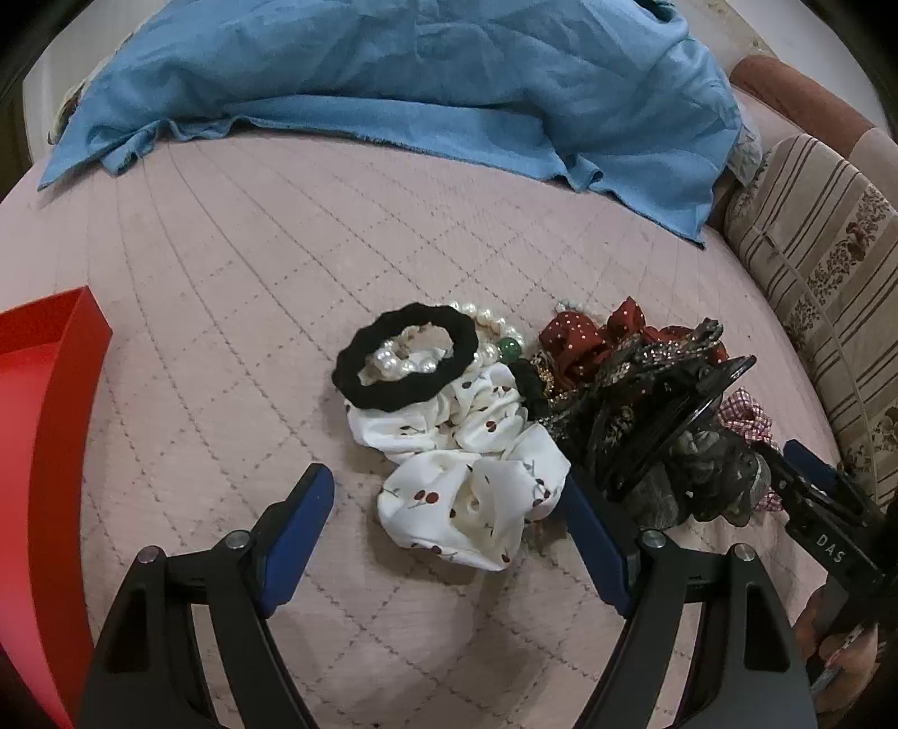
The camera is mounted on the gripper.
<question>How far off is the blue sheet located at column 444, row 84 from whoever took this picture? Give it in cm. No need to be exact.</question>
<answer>27 centimetres</answer>
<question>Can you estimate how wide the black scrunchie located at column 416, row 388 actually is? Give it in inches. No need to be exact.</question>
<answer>2 inches</answer>
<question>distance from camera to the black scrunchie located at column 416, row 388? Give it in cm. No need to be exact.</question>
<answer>12 centimetres</answer>
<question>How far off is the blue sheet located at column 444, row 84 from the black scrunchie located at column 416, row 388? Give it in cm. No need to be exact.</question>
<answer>35 centimetres</answer>
